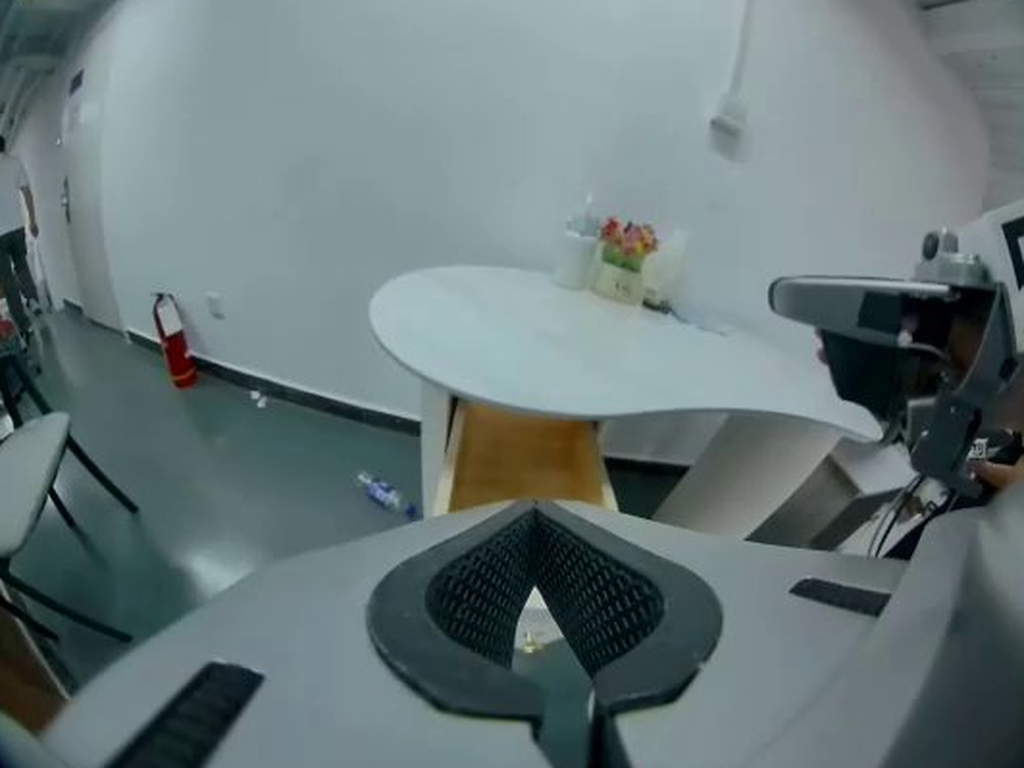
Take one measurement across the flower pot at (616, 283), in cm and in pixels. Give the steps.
Real size ≈ 11.7 cm
Edge pixels: (597, 276), (641, 291)
Size in pixels = √((641 − 597)² + (291 − 276)²) = 46 px
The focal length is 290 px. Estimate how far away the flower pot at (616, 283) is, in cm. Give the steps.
Depth = focal length × real size / size in pixels = 290 × 11.7 / 46 = 73.8 cm
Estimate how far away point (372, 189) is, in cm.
70.7
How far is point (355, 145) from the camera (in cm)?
64.6
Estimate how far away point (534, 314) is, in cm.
49.7
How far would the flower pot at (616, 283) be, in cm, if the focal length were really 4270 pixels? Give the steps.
Depth = focal length × real size / size in pixels = 4270 × 11.7 / 46 = 1086.1 cm
